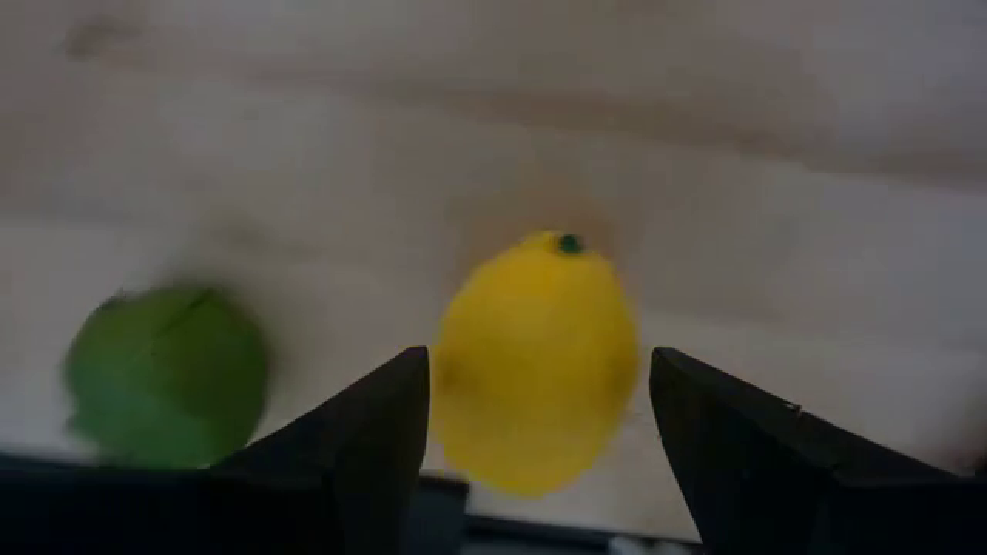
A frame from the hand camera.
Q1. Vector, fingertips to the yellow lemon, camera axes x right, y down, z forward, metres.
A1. -0.003, -0.001, -0.005

